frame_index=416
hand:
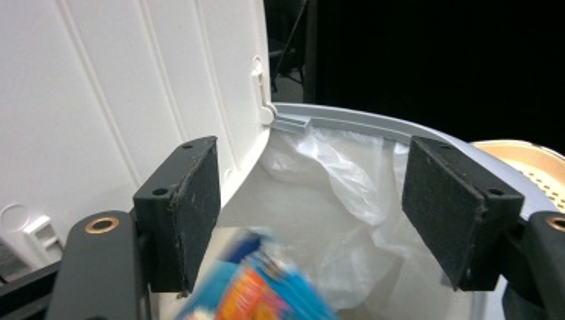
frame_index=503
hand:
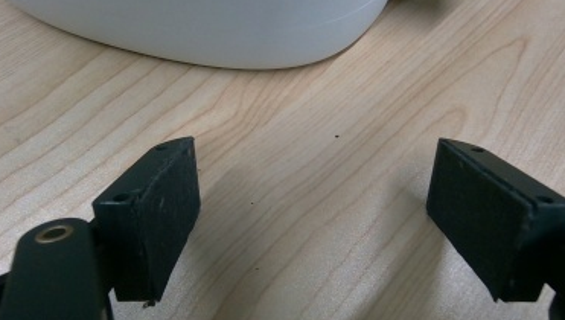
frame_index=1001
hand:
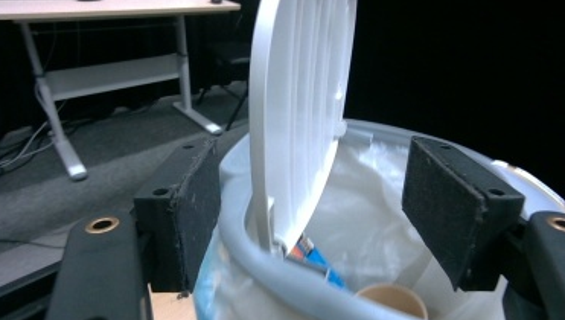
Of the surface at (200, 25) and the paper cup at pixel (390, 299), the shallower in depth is the paper cup at pixel (390, 299).
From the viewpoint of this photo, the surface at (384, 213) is twelve inches away.
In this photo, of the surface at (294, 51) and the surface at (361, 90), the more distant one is the surface at (361, 90).
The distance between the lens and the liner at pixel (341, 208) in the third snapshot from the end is ten inches.
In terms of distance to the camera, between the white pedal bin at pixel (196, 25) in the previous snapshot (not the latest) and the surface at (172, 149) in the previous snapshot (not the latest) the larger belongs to the white pedal bin at pixel (196, 25) in the previous snapshot (not the latest).
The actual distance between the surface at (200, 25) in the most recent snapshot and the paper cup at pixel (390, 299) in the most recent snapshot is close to ninety-two inches.
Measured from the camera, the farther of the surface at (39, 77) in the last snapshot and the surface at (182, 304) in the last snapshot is the surface at (39, 77) in the last snapshot.
